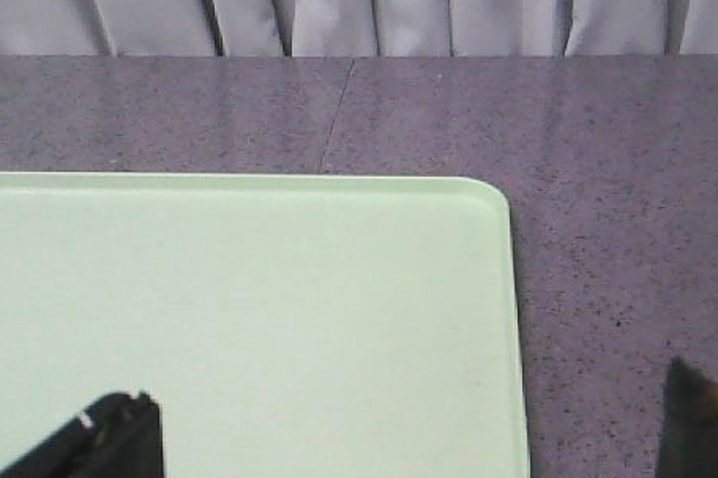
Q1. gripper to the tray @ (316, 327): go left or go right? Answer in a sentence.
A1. In this image, the tray @ (316, 327) sits on the gripper's left.

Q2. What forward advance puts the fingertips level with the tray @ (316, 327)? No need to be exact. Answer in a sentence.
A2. Along where the gripper points, the separation between its tips and the tray @ (316, 327) is 27cm.

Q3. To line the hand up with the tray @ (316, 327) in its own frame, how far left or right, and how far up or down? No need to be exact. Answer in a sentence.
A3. The sideways and vertical offset from the gripper's axis to the tray @ (316, 327) is 4cm to the left and 12cm down.

